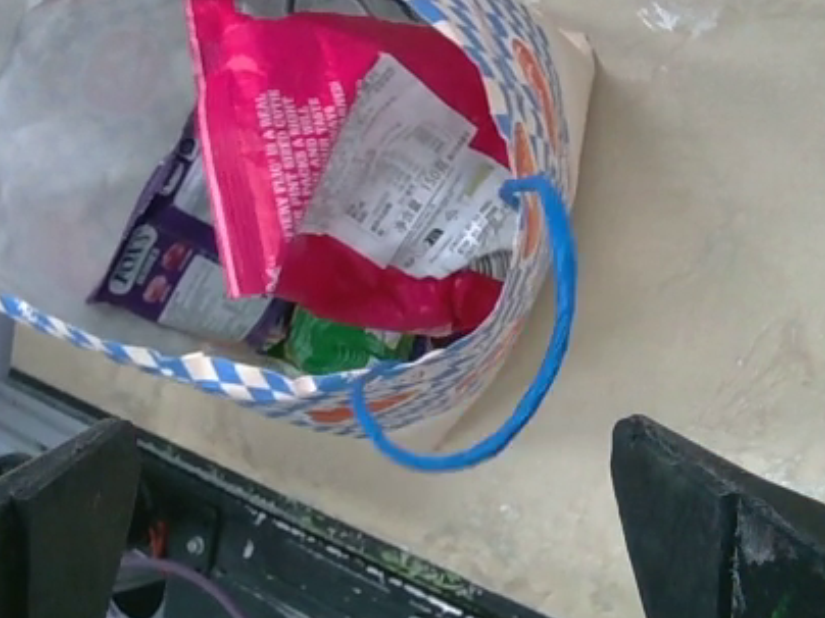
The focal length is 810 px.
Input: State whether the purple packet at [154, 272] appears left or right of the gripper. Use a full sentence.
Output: Relative to my fingers, the purple packet at [154, 272] is on my left.
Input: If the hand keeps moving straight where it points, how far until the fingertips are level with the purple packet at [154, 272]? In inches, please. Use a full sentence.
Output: In the pointing direction, the distance still to close between the jaws and the purple packet at [154, 272] is 9.3in.
